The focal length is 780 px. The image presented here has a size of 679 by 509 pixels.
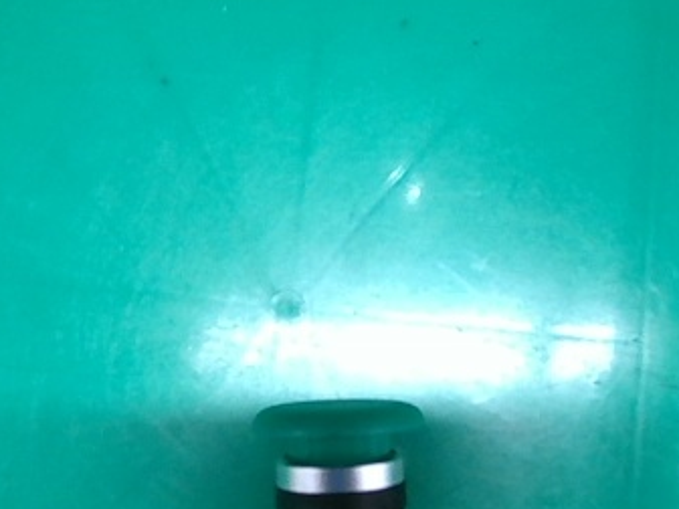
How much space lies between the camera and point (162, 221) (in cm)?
20.9

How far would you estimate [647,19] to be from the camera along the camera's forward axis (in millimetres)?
212

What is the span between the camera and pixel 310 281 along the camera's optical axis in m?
0.20

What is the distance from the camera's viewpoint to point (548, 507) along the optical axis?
190mm

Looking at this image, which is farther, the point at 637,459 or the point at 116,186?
the point at 116,186

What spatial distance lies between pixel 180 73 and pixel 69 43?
0.102 feet

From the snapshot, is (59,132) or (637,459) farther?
(59,132)

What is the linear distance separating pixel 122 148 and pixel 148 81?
0.02 m

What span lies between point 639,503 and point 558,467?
0.02 meters

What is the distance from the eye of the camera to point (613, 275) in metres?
0.20

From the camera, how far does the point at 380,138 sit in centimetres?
21.0

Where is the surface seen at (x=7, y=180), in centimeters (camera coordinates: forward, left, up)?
(21.4, 8.6, 1.9)

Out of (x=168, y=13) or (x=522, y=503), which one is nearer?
(x=522, y=503)

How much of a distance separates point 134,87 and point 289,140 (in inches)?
1.73

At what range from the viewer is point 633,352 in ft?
0.64

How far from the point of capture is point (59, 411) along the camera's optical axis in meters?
0.20

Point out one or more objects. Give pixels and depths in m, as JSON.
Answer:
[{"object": "green button", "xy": [340, 501], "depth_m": 0.159}]

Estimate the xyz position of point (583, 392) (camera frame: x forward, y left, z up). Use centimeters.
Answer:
(19.5, -6.3, -3.6)
